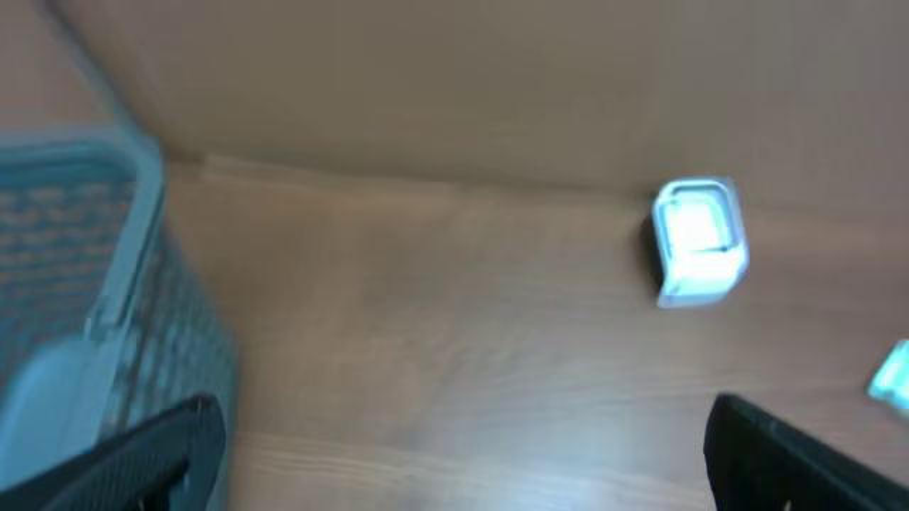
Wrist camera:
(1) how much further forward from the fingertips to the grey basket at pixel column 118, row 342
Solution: 137 mm
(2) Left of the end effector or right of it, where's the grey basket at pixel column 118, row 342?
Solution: Left
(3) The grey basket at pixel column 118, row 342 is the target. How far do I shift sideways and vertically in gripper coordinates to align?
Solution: Left: 189 mm, down: 84 mm
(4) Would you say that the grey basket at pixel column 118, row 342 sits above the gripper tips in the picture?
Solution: Yes
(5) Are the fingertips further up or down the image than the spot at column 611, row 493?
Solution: Up
